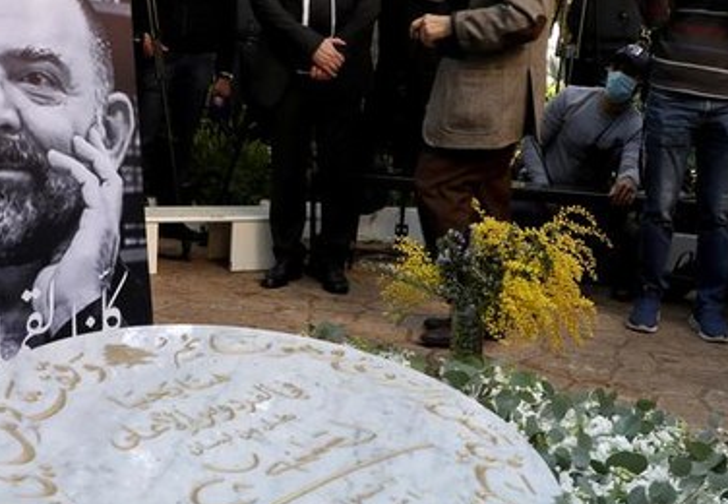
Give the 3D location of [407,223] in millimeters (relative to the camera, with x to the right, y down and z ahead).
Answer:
(263, -172, 6768)

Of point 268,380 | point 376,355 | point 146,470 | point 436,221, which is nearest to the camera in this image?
point 146,470

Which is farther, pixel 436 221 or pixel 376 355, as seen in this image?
pixel 436 221

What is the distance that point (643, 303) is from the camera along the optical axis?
5.23 m

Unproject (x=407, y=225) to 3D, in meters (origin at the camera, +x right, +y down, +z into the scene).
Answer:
(0.26, -0.16, 6.74)

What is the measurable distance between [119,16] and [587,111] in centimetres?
324

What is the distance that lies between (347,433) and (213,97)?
5033 millimetres

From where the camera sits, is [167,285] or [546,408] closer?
[546,408]

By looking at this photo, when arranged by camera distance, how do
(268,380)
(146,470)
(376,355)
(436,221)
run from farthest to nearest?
(436,221) > (376,355) > (268,380) > (146,470)

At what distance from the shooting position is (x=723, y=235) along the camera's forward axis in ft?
16.6

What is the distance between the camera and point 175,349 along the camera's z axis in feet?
8.97

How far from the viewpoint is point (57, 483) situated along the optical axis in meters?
2.11

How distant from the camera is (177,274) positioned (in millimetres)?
5671

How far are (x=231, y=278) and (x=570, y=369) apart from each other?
198cm

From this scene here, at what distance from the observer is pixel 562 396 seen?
3.08 m

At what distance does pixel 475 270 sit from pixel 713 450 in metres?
1.01

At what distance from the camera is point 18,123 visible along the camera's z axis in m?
3.14

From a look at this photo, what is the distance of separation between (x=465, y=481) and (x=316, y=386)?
47 centimetres

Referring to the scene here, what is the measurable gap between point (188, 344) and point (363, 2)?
9.42 feet

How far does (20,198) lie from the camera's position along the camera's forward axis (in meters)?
3.14

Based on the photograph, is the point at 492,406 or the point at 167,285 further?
the point at 167,285

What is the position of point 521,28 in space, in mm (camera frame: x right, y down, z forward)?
(604, -859, 4272)

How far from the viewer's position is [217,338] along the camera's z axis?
2.83 metres
